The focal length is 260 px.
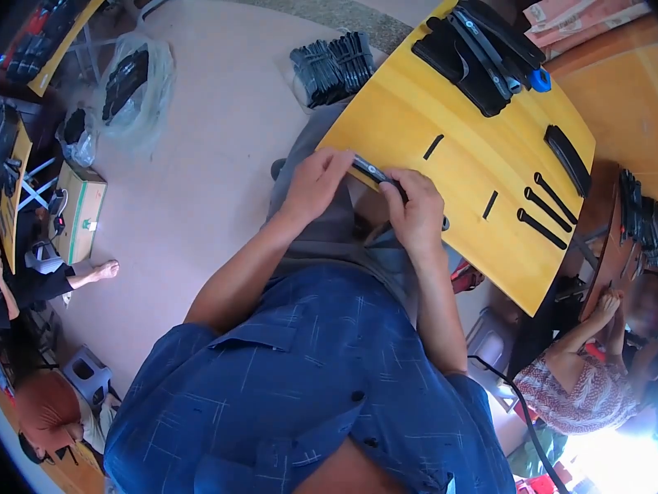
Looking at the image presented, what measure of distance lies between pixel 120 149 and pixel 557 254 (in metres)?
1.513

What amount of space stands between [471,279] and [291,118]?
93.3 cm

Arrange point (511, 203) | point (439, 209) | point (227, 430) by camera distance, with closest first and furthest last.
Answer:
1. point (227, 430)
2. point (439, 209)
3. point (511, 203)

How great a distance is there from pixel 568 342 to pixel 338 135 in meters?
0.803

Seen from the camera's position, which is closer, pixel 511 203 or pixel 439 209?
pixel 439 209

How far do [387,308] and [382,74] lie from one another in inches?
15.28

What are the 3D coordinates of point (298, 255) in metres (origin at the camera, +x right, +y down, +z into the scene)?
(-0.062, 0.018, 0.514)

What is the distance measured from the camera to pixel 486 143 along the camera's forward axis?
0.383 metres

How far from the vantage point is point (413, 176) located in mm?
332

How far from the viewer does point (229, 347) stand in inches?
9.23

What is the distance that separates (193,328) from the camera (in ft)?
0.981

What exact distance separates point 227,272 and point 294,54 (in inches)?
30.10

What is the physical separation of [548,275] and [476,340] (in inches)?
26.58

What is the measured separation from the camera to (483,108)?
358mm

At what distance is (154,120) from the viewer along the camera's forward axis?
771mm

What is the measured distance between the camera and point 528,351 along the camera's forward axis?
634mm

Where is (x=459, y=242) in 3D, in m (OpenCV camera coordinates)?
(0.232, -0.008, 0.410)

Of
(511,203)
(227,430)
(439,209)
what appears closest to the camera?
(227,430)

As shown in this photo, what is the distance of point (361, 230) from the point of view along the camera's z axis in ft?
2.963

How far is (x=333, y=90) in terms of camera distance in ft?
2.436

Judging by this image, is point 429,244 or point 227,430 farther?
point 429,244

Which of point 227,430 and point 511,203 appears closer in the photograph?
point 227,430

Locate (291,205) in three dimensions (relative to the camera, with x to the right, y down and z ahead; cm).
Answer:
(-5.1, -5.6, 34.1)
